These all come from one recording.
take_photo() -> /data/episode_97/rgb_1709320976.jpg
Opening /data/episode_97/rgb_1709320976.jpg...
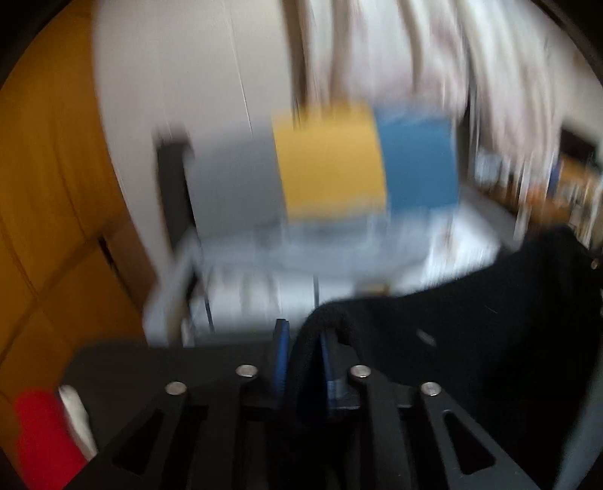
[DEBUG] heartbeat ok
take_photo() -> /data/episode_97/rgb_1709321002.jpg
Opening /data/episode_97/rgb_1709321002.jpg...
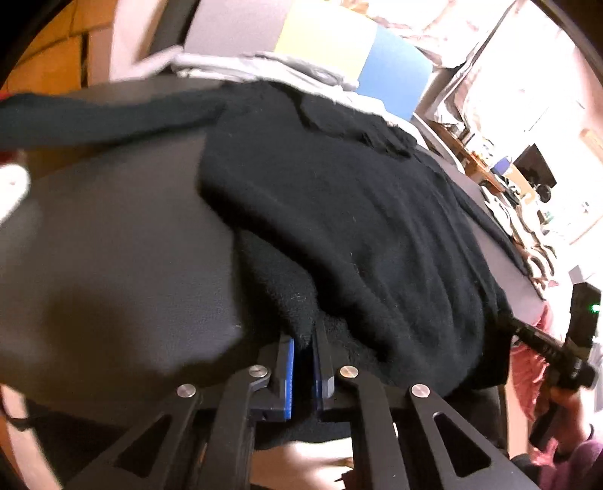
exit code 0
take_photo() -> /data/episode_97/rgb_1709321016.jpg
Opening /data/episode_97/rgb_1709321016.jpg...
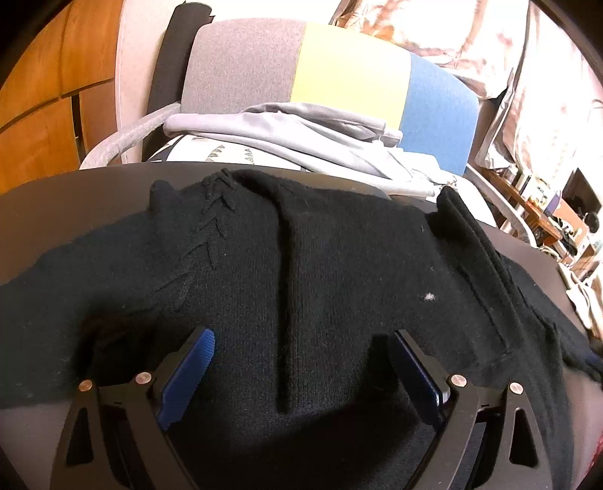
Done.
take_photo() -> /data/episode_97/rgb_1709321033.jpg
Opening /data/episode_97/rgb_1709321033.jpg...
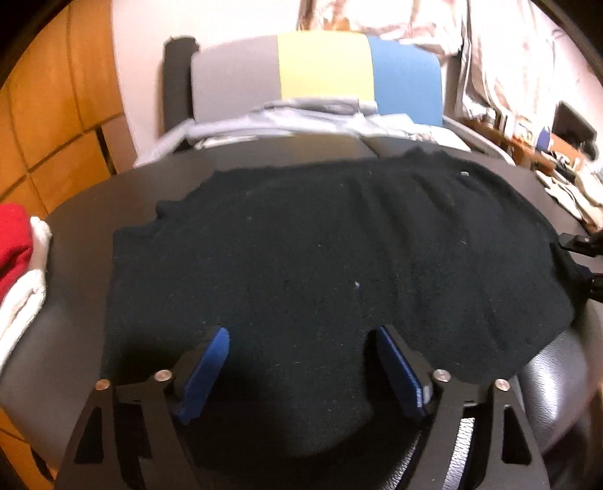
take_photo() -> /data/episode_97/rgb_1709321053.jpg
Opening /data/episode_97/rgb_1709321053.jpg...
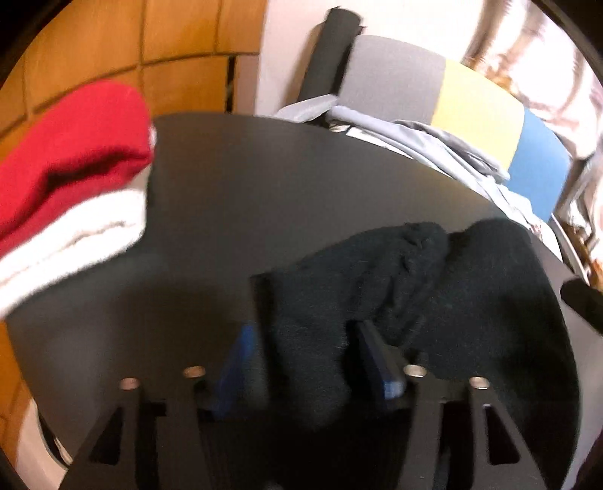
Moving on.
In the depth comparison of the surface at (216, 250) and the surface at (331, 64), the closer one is the surface at (216, 250).
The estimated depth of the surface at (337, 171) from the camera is 30 centimeters.
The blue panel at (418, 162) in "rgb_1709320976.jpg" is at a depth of 78 centimeters.
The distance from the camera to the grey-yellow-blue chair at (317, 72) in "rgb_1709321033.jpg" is 69 centimeters.
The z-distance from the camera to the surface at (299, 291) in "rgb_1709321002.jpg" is 13 centimeters.
